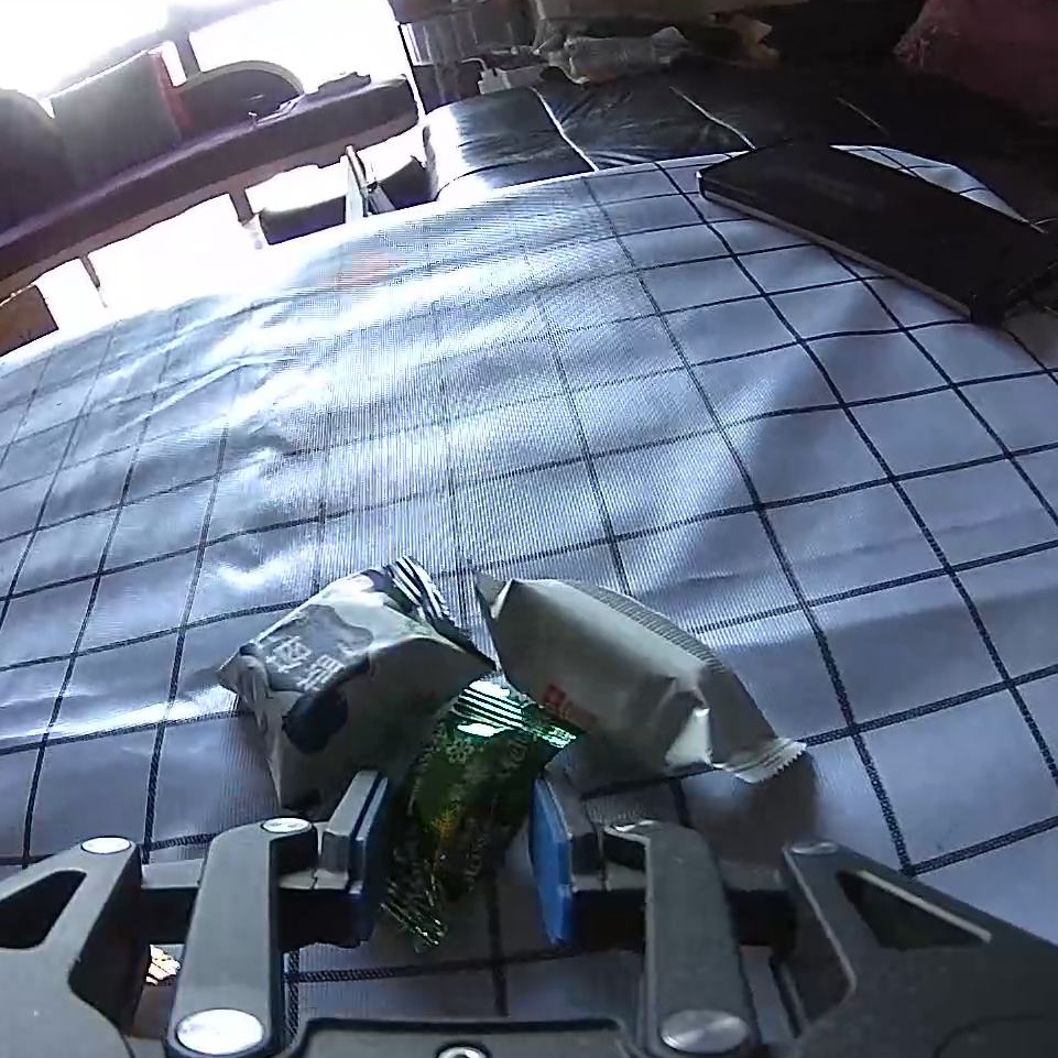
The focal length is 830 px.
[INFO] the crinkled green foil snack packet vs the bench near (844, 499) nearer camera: crinkled green foil snack packet
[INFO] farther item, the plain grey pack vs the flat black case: flat black case
